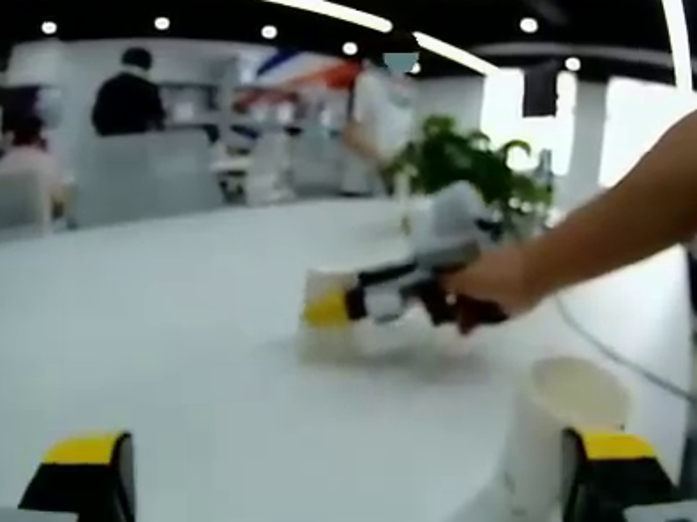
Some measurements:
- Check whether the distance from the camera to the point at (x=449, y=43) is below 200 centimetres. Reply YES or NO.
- NO
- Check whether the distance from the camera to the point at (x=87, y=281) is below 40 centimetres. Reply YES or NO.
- NO
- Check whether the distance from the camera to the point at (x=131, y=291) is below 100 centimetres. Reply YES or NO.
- YES
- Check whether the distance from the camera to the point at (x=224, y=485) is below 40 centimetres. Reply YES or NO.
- YES
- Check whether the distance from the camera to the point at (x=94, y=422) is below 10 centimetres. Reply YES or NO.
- NO
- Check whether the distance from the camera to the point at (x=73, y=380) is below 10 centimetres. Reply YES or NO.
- NO
